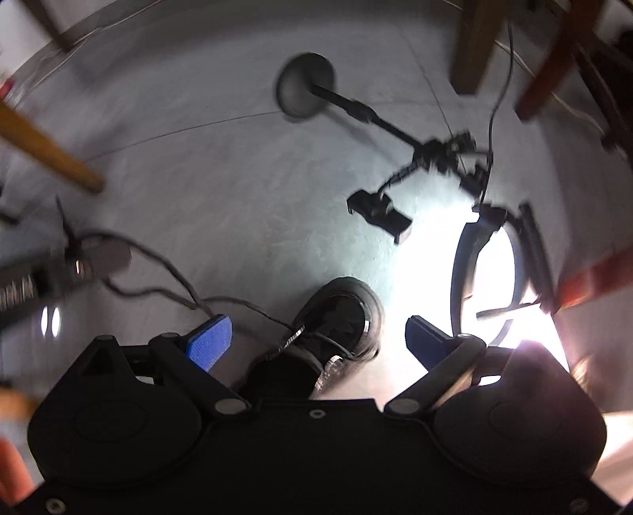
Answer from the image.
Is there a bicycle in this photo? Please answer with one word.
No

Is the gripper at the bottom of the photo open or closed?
The gripper is open.

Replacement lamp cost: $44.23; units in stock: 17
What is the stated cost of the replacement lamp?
$44.23

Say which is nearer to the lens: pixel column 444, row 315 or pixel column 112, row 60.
pixel column 444, row 315

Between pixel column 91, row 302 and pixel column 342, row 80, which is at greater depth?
pixel column 342, row 80

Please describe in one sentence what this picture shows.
A black gripper with blue pads is held above a grey floor, where a dark shoe, a black stand with a round base, a lit ring-shaped lamp, cables and furniture legs are visible.

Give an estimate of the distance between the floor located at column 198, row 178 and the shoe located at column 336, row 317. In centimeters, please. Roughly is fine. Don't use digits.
thirty centimetres

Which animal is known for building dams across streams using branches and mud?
The beaver

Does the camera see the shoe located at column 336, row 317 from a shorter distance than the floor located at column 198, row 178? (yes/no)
yes

